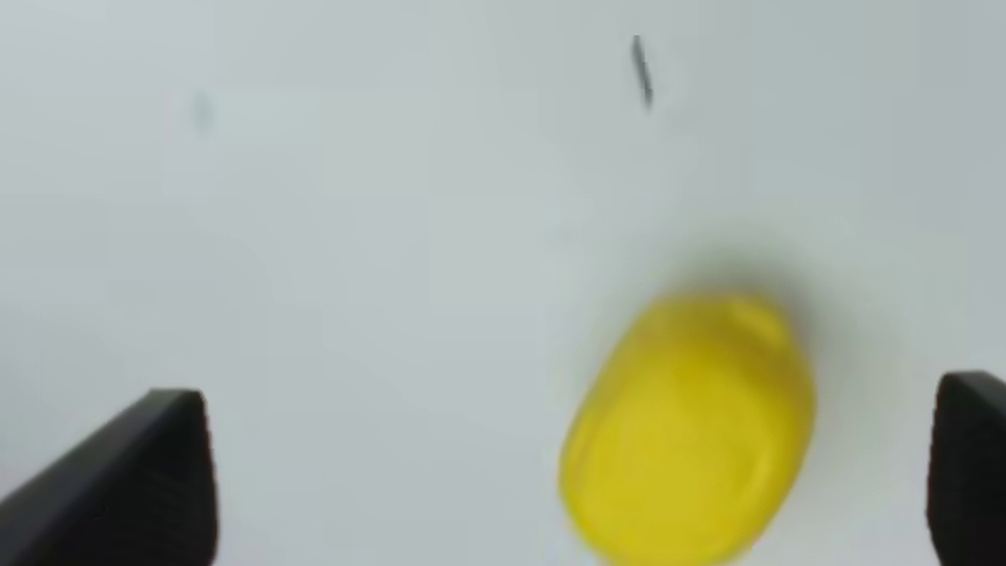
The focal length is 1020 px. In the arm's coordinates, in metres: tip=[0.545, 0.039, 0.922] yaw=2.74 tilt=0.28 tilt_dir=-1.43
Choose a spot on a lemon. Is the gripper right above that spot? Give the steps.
Lemon: pixel (689, 447)
Going straight down, the gripper lands at: (619, 181)
Error right in the image ≈ 0.022 m
Error up in the image ≈ -0.061 m
Image right, in the arm's axes = (cos(yaw), sin(yaw)) = (cos(2.74), sin(2.74)) = (-0.920, 0.391)
Image up, in the arm's axes = (-sin(yaw), cos(yaw)) = (-0.391, -0.920)
Move = error right * image right + error up * image up = 0.022 * (-0.920, 0.391) + (-0.061) * (-0.391, -0.920) = (0.004, 0.065) m
Goal = tip + move = (0.545, 0.039) + (0.004, 0.065) = (0.549, 0.104) m
Distance to move = sqrt(0.004^2 + 0.065^2) = 0.065 m
Lined up (within 0.02 m)? 0.065 >= 0.02, so no
